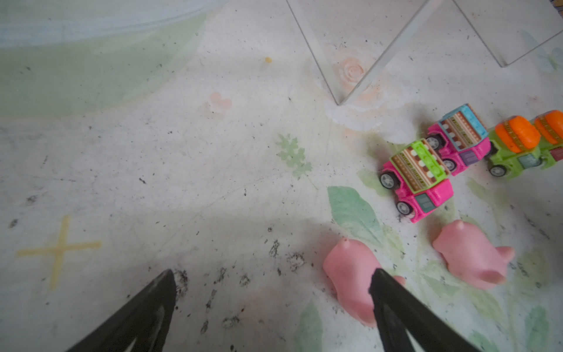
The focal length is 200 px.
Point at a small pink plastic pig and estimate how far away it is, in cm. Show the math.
Location: (478, 262)
Edge pixels: (459, 278), (485, 236)
Apparent size = sqrt((485 - 459)**2 + (278 - 236)**2) = 49 px
True size ~ 3.3 cm
Distance = focal length * true size / apparent size = 200 * 3.3 / 49 = 13.5 cm
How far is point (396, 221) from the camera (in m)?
0.154
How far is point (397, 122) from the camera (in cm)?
18.7
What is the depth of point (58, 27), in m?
0.134
